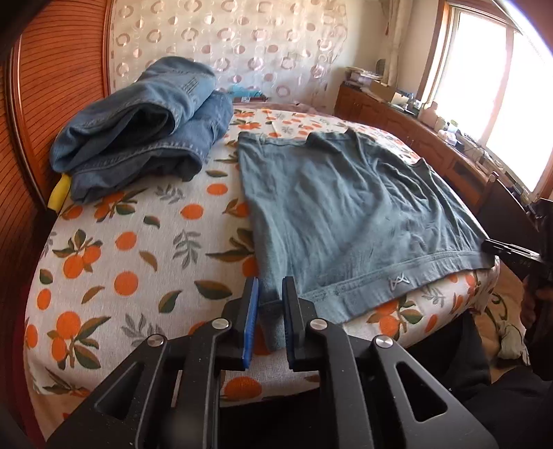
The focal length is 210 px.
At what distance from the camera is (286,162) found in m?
0.254

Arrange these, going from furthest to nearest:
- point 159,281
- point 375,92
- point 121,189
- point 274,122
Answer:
point 375,92, point 274,122, point 121,189, point 159,281

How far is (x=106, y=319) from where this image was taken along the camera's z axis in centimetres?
10.2

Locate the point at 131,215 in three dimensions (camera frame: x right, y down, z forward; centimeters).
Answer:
(-12.8, -1.5, 16.5)

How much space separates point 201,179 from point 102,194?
0.367ft

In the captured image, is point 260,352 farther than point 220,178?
No

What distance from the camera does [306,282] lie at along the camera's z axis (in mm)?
150

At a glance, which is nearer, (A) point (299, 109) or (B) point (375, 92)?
(A) point (299, 109)

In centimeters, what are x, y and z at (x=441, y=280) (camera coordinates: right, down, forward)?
(18.1, 5.2, 16.9)

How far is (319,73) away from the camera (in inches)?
64.95

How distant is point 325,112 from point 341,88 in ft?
1.127

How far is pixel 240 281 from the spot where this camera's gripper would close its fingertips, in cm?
2.4

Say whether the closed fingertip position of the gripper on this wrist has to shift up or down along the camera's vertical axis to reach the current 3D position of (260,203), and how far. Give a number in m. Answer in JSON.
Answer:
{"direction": "up", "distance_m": 0.060}

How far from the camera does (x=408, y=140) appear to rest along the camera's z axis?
1.244 m

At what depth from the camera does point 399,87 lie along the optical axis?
57.56 inches

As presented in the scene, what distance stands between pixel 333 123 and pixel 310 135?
0.187m

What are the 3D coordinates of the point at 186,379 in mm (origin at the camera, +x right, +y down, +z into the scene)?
(-25, 43, 48)

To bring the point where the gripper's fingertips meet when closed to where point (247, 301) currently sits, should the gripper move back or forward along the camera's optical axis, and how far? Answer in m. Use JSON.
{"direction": "back", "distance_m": 0.040}

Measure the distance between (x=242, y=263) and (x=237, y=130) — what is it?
0.826 feet

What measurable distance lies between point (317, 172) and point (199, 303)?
0.194 meters

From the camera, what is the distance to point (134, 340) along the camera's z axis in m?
0.100

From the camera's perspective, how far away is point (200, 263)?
0.484 ft

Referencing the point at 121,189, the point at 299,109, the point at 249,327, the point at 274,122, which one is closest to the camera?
the point at 249,327

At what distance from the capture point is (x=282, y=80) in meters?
1.682

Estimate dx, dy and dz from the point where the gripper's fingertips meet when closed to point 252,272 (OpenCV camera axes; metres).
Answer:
(-0.013, -0.006, 0.019)

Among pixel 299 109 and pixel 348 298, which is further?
pixel 299 109
